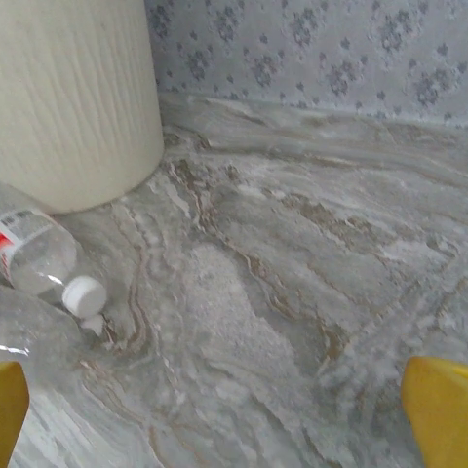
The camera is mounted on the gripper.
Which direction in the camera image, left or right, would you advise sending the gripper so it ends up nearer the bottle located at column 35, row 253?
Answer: left
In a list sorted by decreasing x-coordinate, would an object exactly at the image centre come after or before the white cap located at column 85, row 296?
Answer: before
